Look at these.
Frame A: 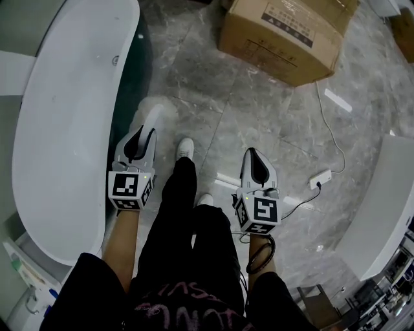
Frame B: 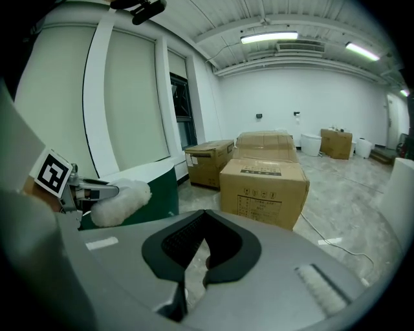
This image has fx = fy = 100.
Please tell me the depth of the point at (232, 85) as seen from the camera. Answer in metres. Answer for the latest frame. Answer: The point at (232, 85) sits about 2.39 m away.
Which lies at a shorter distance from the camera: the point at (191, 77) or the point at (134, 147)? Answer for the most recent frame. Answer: The closer one is the point at (134, 147).
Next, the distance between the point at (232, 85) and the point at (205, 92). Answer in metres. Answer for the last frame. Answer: Around 1.22 m, point to point.
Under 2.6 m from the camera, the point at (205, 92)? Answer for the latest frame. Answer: yes
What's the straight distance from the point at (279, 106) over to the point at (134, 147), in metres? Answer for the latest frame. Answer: 3.30 m or so.
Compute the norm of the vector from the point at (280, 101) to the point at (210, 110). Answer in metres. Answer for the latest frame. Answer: Roughly 1.96 m.
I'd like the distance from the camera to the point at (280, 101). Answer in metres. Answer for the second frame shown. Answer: It's roughly 1.97 m from the lens.
